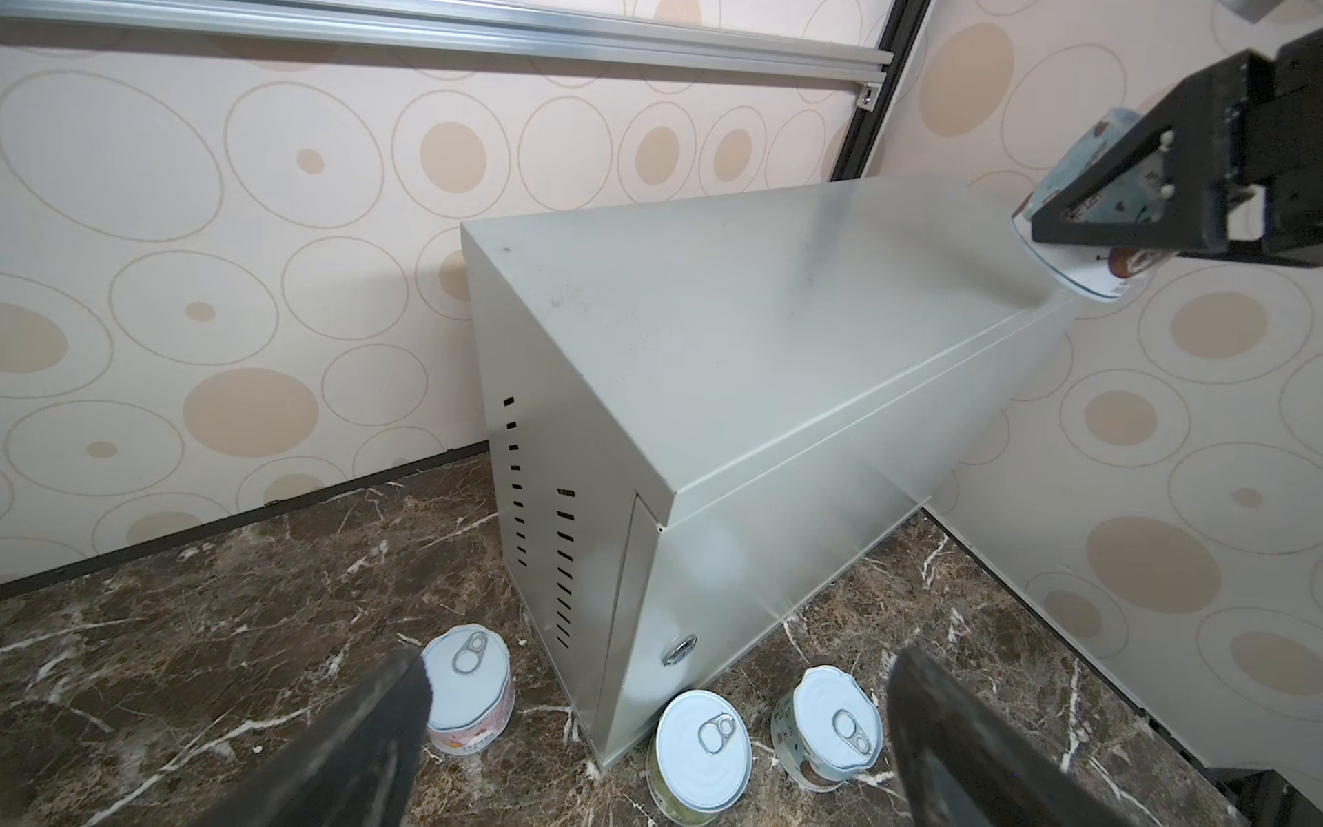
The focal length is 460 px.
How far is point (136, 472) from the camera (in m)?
0.44
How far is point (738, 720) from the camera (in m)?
0.37
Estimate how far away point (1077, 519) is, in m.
0.56
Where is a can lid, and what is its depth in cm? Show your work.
Pixel: (705, 753)
Edges: (657, 756), (749, 745)
Apparent span = sqrt((749 - 657)**2 + (756 - 745)**2) = 93 px
Real span ~ 7.3 cm
Depth = focal length * real span / apparent span = 460 * 7.3 / 93 = 36.1 cm
